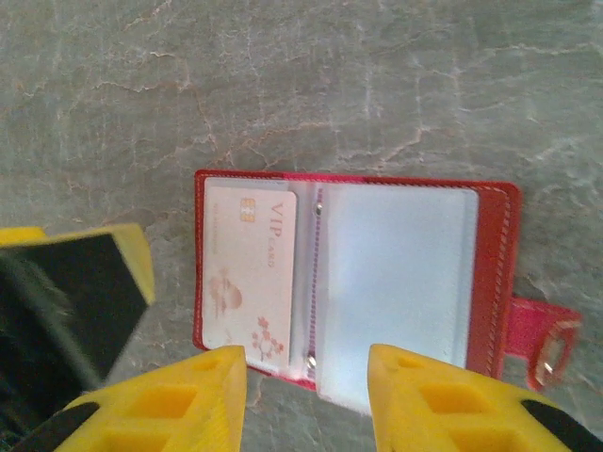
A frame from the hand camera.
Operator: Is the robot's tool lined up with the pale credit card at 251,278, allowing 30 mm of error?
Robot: No.
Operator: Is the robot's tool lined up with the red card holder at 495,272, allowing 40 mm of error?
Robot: No.
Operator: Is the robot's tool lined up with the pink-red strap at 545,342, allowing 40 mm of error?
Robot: No.
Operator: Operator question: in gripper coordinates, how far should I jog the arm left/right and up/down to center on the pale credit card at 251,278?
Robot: 27 mm to the left, 33 mm down.
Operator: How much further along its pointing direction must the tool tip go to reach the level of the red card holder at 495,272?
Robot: 41 mm.
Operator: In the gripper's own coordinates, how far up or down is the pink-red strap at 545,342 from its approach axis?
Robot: 20 mm down.
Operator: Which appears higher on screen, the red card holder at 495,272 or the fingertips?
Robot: The red card holder at 495,272.
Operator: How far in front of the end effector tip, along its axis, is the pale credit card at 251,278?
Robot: 85 mm.
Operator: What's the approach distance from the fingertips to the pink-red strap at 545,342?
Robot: 27 mm.
